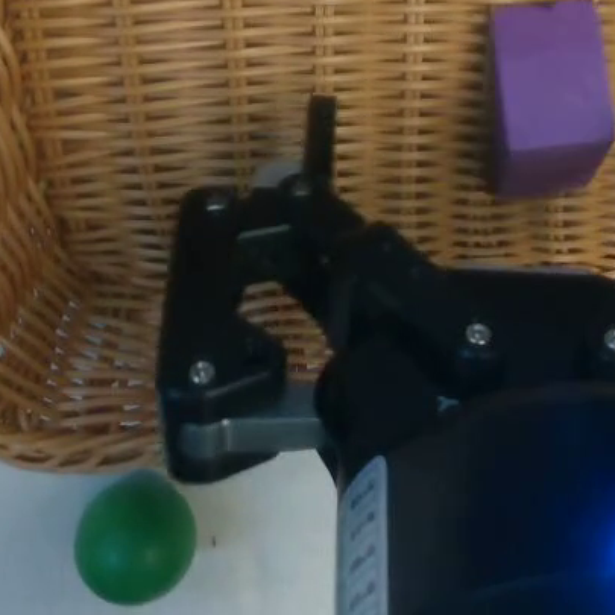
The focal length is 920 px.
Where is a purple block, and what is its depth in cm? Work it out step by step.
Location: (553, 99)
Edge pixels: (551, 4), (555, 193)
Apparent size = √((555 - 551)² + (193 - 4)²) = 189 px
Actual size ≈ 5.7 cm
Distance from the camera = focal length × actual size / apparent size = 920 × 5.7 / 189 = 27.7 cm
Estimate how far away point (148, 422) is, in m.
0.268
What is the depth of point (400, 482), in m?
0.119
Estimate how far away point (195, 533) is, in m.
0.334
